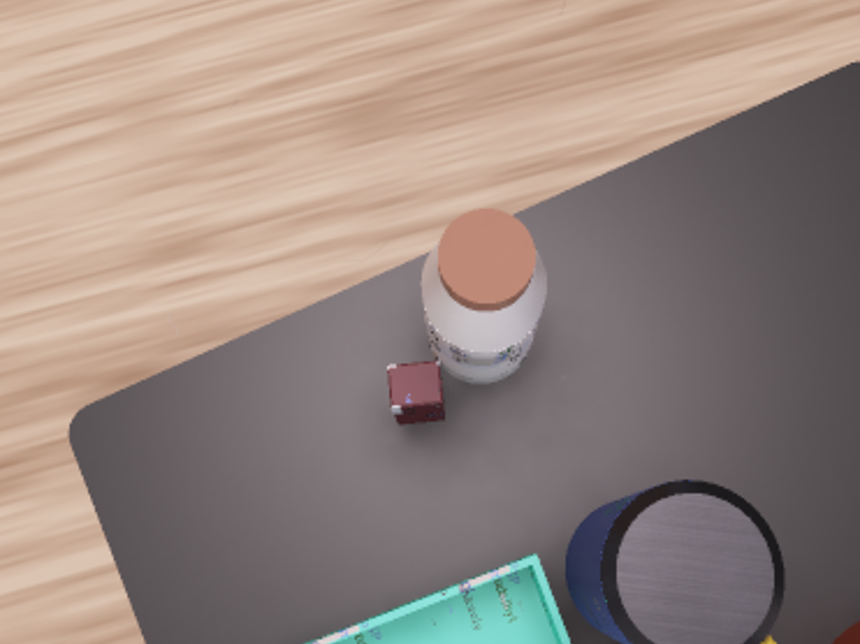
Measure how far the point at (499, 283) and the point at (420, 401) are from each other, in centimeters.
8
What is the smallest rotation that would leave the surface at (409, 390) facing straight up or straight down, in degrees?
1
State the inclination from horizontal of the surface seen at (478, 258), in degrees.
0
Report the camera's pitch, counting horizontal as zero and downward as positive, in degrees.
79
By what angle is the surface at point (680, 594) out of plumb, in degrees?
90
